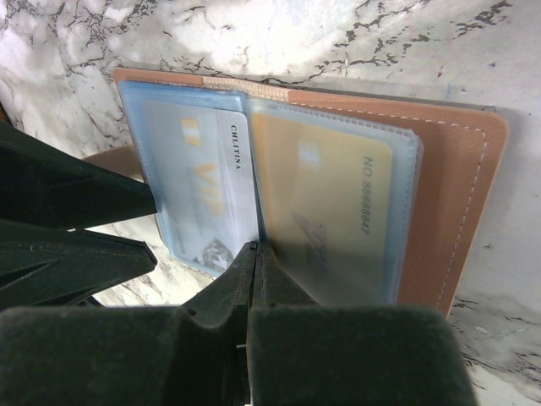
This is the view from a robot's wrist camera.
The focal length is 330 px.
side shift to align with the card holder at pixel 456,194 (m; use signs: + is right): 0.05
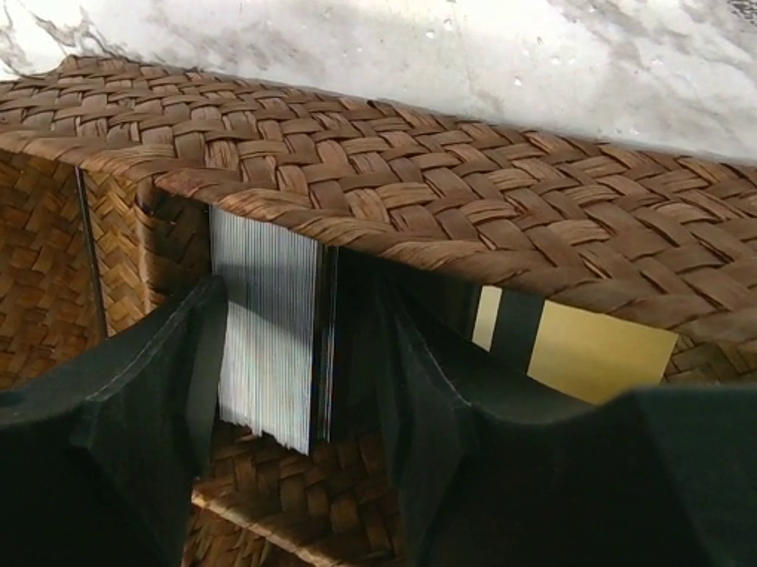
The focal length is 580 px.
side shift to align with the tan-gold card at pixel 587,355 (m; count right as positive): 0.08
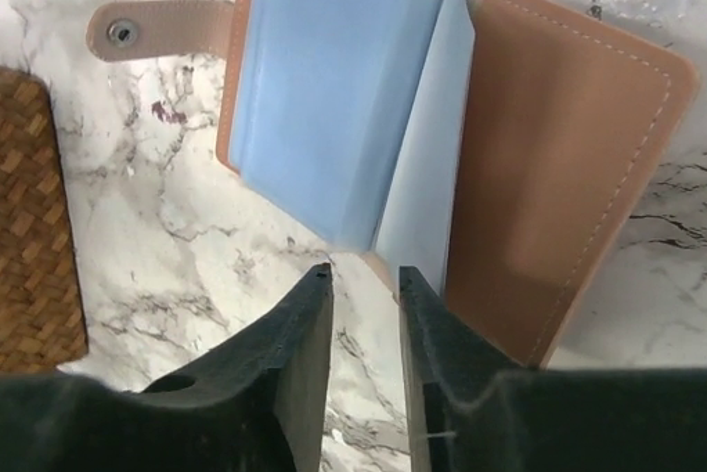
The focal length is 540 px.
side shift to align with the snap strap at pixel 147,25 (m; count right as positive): -0.08
